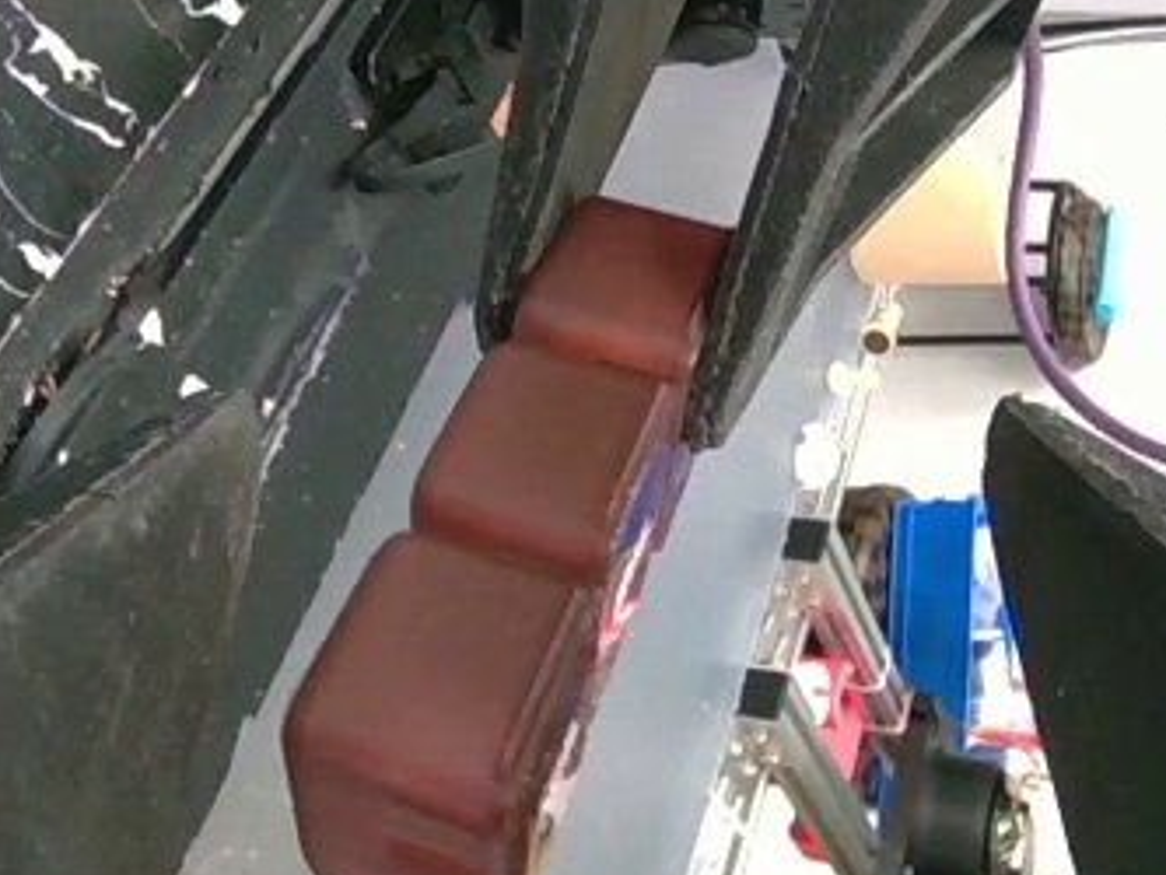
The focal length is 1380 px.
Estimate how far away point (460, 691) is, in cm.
12.3
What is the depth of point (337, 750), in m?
0.122
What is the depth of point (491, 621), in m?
0.128
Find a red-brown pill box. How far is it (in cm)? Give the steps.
Position in the image: (439, 701)
Endpoints: (291, 705), (547, 787)
Span in the image = √((547 - 291)² + (787 - 705)²) = 269 px
Actual span ≈ 2.5 cm
Depth = focal length · actual span / span in the image = 1380 · 2.5 / 269 = 12.8 cm
